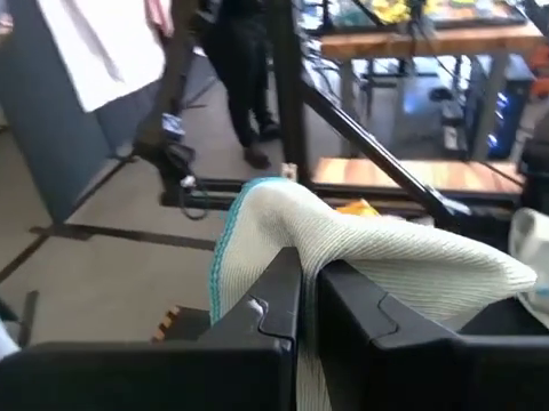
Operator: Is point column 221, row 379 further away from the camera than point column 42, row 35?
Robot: No.
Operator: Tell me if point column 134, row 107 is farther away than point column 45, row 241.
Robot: Yes.
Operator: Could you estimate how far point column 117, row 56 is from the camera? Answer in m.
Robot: About 2.76 meters.
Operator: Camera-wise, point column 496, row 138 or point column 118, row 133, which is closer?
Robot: Point column 496, row 138.
